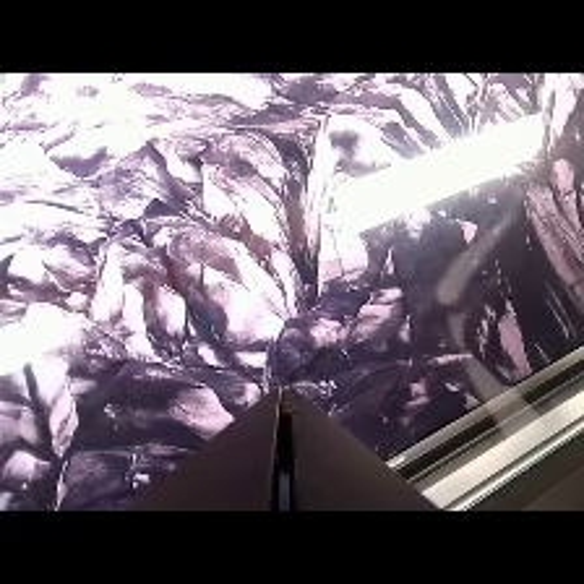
<question>From the camera, how far is the point at column 191, row 267 in meters?</question>
<answer>0.44 m</answer>
<question>Which is closest to the camera between the point at column 460, row 327 and the point at column 157, row 191?</question>
<answer>The point at column 157, row 191</answer>
<question>I'd like the distance from the camera to the point at column 413, row 379. (in meters)</question>
<answer>0.53 m</answer>
